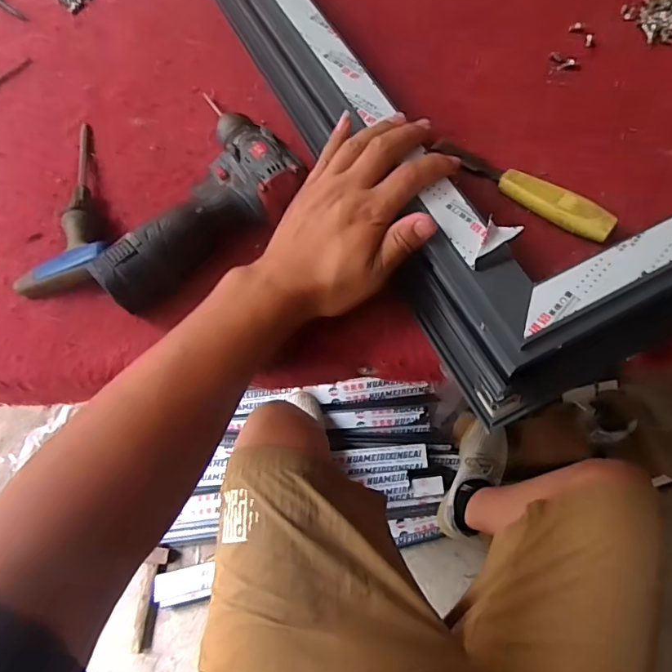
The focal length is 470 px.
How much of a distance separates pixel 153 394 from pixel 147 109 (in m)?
0.39

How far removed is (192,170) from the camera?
50.8cm

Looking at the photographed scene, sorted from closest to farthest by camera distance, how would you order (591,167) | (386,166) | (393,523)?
(386,166) < (591,167) < (393,523)

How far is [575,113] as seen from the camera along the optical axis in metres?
0.50

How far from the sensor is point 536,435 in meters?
1.13

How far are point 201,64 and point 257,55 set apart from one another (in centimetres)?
7.4

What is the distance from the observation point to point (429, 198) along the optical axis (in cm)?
38.7

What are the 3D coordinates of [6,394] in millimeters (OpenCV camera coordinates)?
(-287, 53, 435)

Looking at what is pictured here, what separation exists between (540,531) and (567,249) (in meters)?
0.35

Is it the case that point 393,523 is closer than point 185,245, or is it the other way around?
point 185,245

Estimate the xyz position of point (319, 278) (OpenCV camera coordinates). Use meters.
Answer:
(-0.011, -0.043, 0.368)

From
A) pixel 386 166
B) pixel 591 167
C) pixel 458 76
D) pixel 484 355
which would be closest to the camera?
pixel 484 355

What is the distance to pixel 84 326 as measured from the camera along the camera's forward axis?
0.43 m

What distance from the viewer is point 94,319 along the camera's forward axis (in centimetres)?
43.5

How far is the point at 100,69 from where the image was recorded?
613 millimetres

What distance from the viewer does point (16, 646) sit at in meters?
0.25

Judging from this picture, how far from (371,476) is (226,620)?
0.62 metres

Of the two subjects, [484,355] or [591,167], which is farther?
[591,167]

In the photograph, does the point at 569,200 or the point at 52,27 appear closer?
the point at 569,200

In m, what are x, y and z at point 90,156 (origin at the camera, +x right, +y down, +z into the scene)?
(-0.254, -0.185, 0.528)

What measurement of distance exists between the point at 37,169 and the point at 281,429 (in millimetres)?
370

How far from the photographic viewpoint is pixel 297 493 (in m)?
0.52

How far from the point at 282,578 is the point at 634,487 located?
41.7 cm
